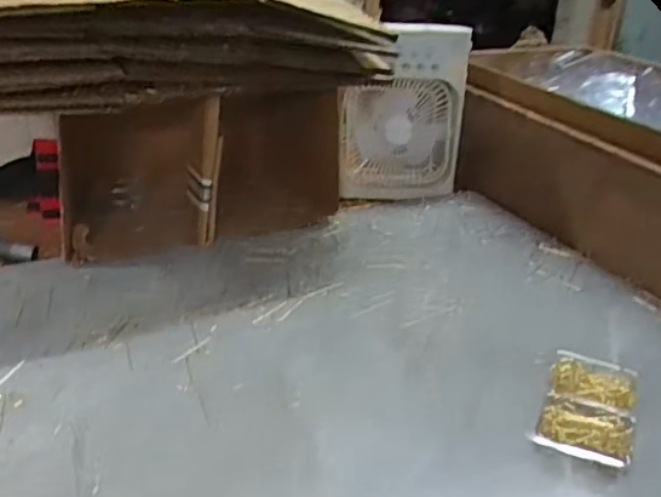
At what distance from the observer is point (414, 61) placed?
999mm

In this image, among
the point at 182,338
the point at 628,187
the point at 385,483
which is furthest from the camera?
the point at 628,187

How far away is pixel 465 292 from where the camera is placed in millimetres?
799

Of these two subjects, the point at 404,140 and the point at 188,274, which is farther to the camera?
the point at 404,140

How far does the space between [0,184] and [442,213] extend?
68.7cm

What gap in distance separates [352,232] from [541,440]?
0.453 meters

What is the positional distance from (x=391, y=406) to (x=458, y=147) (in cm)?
59.1

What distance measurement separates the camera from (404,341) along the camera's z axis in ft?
2.291

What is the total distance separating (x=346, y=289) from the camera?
2.621ft

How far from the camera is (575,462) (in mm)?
543

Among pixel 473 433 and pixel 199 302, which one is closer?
pixel 473 433

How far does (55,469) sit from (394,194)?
0.732 m

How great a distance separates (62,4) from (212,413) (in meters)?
0.401

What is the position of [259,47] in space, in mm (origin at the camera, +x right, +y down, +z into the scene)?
(-79, -223, 749)

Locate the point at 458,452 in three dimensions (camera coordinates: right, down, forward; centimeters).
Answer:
(10.3, 16.5, 54.6)

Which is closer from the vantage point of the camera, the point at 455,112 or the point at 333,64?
the point at 333,64

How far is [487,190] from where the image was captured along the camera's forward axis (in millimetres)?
1099

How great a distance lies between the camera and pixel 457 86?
41.20 inches

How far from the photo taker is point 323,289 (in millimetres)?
799

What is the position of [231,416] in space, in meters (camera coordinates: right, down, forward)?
(-0.086, 0.146, 0.588)

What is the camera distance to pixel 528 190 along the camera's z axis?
1.049 m

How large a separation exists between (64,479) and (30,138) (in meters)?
0.685

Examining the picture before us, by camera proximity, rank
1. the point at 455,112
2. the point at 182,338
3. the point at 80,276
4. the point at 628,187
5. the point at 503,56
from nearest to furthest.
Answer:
the point at 182,338
the point at 80,276
the point at 628,187
the point at 455,112
the point at 503,56
